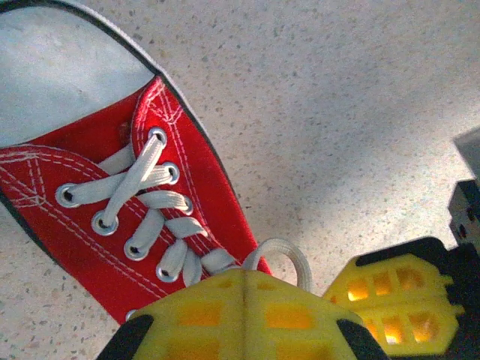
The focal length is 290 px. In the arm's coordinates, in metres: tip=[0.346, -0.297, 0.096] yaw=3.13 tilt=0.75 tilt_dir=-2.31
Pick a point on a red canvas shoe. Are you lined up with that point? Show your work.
Red canvas shoe: pixel (121, 190)
Where the gripper would land if lowered vertically: (207, 268)
Gap right in the picture ≈ -0.032 m
Gap up in the picture ≈ 0.031 m
Picture right, in the arm's axes = (cos(yaw), sin(yaw)) = (cos(3.13), sin(3.13)) = (-1.000, 0.012)
Picture up, in the arm's axes = (-sin(yaw), cos(yaw)) = (-0.012, -1.000)
Move = gap right × picture right + gap up × picture up = -0.032 × (-1.000, 0.012) + 0.031 × (-0.012, -1.000) = (0.032, -0.031) m
New position = tip + move = (0.346, -0.297) + (0.032, -0.031) = (0.378, -0.328) m
Distance to move = √(0.032² + (-0.031)²) = 0.045 m
Lined up (within 0.02 m)? 0.045 ≥ 0.02, so no
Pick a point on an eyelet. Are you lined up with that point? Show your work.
Eyelet: pixel (62, 191)
Where the gripper would land if lowered vertically: (207, 268)
Gap right in the picture ≈ -0.051 m
Gap up in the picture ≈ 0.030 m
Picture right, in the arm's axes = (cos(yaw), sin(yaw)) = (cos(3.13), sin(3.13)) = (-1.000, 0.012)
Picture up, in the arm's axes = (-sin(yaw), cos(yaw)) = (-0.012, -1.000)
Move = gap right × picture right + gap up × picture up = -0.051 × (-1.000, 0.012) + 0.030 × (-0.012, -1.000) = (0.051, -0.031) m
New position = tip + move = (0.346, -0.297) + (0.051, -0.031) = (0.397, -0.328) m
Distance to move = √(0.051² + (-0.031)²) = 0.060 m
Lined up (within 0.02 m)? 0.060 ≥ 0.02, so no
